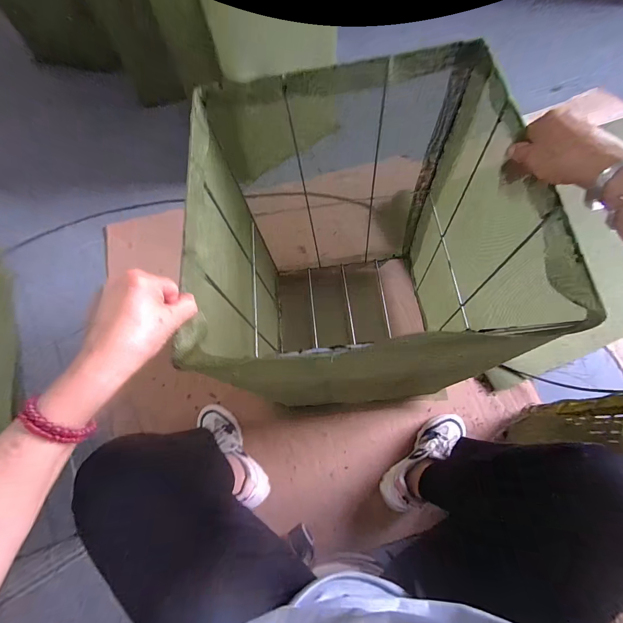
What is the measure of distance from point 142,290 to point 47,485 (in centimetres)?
16.8

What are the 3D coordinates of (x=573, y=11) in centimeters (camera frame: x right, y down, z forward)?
(125.5, -143.5, 149.8)

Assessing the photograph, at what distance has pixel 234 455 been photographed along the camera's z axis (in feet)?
2.219

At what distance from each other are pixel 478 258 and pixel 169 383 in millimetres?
792

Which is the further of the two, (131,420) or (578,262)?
(131,420)

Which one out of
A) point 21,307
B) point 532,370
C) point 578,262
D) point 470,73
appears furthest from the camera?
point 21,307

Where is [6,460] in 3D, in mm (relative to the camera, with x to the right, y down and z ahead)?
(-209, 102, 214)

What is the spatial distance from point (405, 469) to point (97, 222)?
1.364m

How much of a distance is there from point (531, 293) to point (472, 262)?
13.5 cm

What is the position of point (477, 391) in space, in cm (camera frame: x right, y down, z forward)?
(43.2, 20.9, 81.5)

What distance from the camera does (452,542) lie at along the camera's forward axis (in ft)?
1.677

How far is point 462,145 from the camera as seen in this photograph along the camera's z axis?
506mm

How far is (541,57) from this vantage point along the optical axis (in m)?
1.588

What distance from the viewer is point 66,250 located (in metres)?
1.162

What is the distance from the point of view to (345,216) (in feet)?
3.428

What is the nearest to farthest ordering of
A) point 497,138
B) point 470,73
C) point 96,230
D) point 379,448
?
point 497,138 → point 470,73 → point 379,448 → point 96,230

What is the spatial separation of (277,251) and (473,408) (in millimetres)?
691

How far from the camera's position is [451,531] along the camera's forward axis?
518mm

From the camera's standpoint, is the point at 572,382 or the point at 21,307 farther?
the point at 21,307

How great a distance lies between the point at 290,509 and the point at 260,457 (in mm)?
139

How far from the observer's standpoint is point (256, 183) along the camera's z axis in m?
1.098

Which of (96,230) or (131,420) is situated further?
(96,230)

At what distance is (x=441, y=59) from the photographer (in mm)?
432
